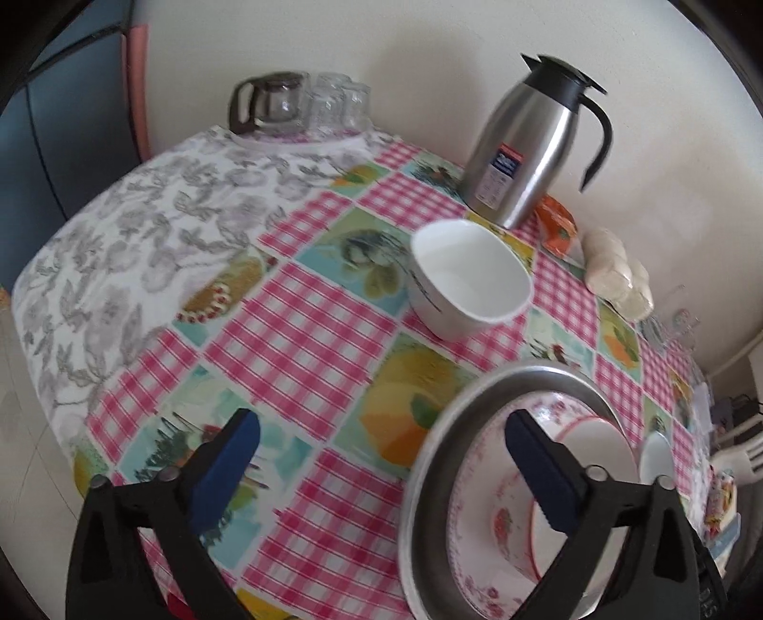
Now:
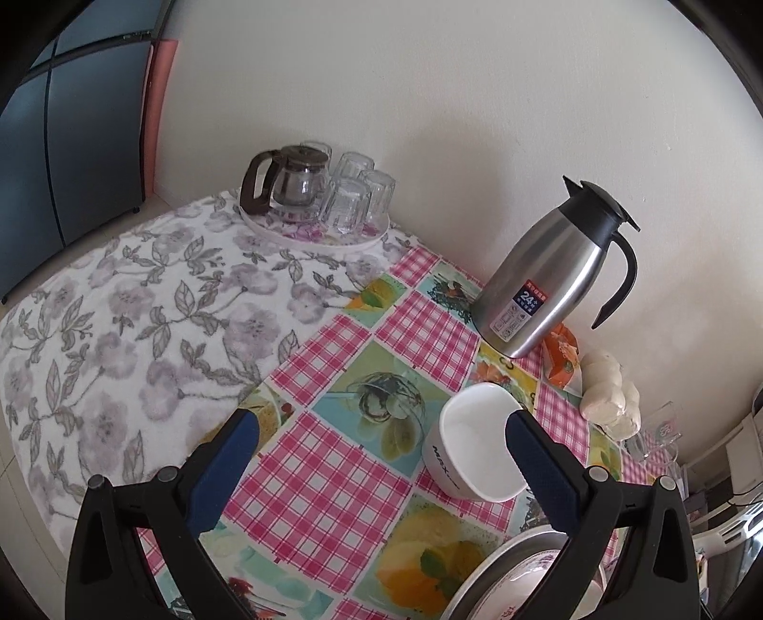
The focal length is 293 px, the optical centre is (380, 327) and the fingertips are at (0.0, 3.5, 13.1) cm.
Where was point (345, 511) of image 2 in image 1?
[326, 347]
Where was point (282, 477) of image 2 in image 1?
[263, 317]
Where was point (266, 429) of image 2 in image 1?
[251, 279]
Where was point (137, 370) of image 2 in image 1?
[140, 260]
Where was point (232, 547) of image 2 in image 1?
[211, 391]
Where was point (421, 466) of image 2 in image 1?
[407, 307]
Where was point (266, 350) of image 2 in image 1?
[255, 222]
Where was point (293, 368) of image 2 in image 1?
[278, 231]
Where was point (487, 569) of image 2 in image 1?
[477, 397]
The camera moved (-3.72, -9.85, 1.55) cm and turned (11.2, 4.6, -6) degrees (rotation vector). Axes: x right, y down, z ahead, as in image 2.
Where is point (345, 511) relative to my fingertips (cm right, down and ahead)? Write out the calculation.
In image 1: (326, 347)
Lens distortion: too large to triangulate
Depth ≈ 21.0 cm
Right of the camera ≈ -2.9 cm
Down from the camera ≈ 15.4 cm
Offset = (right, down, depth) − fingertips = (-2.9, 15.4, 21.0) − (0.0, 3.5, 13.1) = (-2.9, 11.9, 7.9) cm
If I closed now, would that point be between the fingertips? no
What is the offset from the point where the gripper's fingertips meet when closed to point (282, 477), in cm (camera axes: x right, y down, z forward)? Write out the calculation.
In image 1: (263, 317)
Lens distortion: too large to triangulate
Depth ≈ 21.0 cm
Right of the camera ≈ -8.1 cm
Down from the camera ≈ 12.4 cm
Offset = (right, down, depth) − fingertips = (-8.1, 12.4, 21.0) − (0.0, 3.5, 13.1) = (-8.1, 8.9, 7.9) cm
If I closed now, would that point be between the fingertips? no
